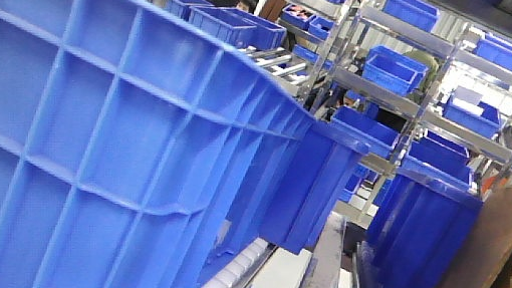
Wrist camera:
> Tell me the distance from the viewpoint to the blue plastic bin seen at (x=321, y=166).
about 584 mm
